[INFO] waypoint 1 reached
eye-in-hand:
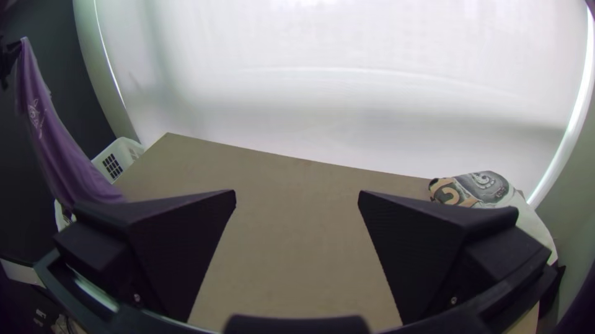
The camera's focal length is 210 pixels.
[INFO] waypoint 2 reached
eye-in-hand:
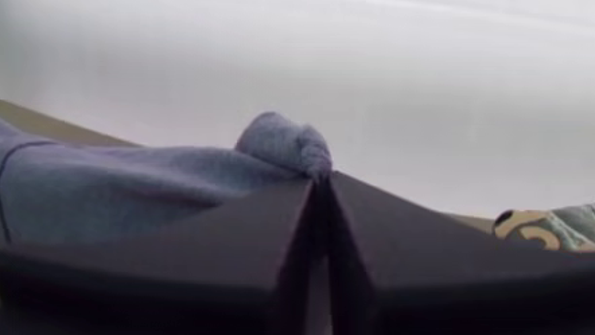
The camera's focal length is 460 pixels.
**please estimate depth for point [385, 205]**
0.07 m

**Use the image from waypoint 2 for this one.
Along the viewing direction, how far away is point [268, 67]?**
0.54 m

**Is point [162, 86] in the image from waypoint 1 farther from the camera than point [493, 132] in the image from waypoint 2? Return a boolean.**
True

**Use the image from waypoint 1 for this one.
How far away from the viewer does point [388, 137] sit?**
0.48 m

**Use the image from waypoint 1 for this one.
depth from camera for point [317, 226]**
0.37 m

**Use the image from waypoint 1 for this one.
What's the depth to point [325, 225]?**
0.37 m

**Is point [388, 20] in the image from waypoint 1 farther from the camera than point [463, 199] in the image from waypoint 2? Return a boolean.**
False

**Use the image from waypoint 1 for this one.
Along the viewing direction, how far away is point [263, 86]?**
0.52 m

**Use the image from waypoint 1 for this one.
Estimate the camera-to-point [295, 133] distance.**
0.58 m

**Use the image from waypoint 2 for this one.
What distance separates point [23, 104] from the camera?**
0.71 m

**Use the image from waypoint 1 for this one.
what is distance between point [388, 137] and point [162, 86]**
0.77 m

